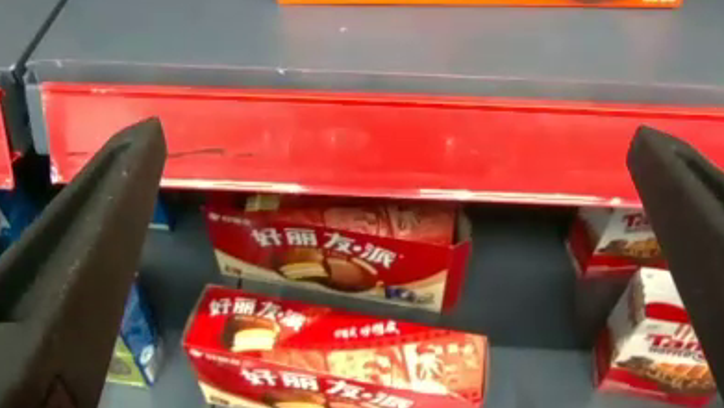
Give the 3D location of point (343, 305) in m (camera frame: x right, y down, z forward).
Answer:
(-0.019, 0.104, 0.642)

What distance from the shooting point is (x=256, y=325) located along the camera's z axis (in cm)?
51.2

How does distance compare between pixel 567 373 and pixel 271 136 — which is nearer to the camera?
pixel 271 136

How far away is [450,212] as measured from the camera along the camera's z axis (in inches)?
22.82

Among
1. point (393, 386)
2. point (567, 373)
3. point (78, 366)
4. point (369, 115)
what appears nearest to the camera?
point (78, 366)

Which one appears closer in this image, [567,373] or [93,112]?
[93,112]

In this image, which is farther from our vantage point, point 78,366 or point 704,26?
point 704,26

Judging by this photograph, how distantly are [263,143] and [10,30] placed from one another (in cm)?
12.2

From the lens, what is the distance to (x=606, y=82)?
23.1 cm

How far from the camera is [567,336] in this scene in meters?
0.627

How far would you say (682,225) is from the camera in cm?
10.4

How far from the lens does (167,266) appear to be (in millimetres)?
686

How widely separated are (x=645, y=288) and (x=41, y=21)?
47.0cm

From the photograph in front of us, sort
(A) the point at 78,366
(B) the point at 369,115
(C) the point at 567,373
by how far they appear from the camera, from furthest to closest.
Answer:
1. (C) the point at 567,373
2. (B) the point at 369,115
3. (A) the point at 78,366

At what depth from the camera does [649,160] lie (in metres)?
0.116

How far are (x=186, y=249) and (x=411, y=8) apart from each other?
0.506 meters

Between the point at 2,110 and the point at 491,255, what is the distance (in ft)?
1.776

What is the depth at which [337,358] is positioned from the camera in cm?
49.5

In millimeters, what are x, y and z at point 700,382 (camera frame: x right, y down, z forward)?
(300, 157, 548)

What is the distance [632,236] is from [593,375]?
142 mm

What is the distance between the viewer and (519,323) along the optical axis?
63.6cm

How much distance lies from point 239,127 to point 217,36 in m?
0.043

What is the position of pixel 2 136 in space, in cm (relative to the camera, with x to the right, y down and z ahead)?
(-14.4, -2.7, 24.1)
